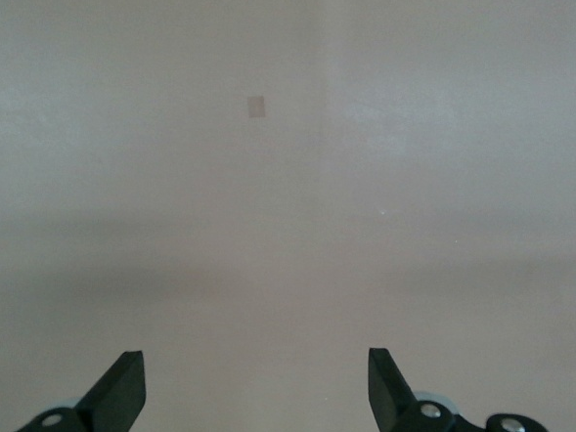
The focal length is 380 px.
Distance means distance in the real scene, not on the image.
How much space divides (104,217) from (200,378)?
292 mm

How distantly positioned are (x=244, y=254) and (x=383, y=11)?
407 millimetres

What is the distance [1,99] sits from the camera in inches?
20.12

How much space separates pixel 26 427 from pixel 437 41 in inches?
24.35

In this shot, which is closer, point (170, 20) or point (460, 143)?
point (170, 20)

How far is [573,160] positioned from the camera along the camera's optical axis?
0.596 metres

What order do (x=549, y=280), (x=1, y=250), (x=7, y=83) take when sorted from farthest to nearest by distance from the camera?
(x=549, y=280) > (x=1, y=250) > (x=7, y=83)

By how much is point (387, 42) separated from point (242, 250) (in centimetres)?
37.1

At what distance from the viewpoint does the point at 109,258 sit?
557mm

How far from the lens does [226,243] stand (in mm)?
568

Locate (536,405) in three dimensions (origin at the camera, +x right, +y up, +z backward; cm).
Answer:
(42.8, -32.7, -65.6)

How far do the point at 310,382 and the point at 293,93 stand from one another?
1.487ft

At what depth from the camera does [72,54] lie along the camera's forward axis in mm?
510

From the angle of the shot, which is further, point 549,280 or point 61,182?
point 549,280

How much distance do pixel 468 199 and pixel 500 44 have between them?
0.767 feet

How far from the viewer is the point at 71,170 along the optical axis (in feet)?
1.750

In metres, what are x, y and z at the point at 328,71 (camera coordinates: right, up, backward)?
(0.057, 0.207, -0.543)

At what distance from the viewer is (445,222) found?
0.593 meters

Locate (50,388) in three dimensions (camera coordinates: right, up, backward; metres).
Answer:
(-0.368, -0.267, -0.578)

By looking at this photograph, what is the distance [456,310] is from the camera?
0.617 m

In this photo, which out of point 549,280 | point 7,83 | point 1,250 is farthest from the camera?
point 549,280

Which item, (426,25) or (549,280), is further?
(549,280)

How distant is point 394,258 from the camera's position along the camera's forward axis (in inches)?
23.41
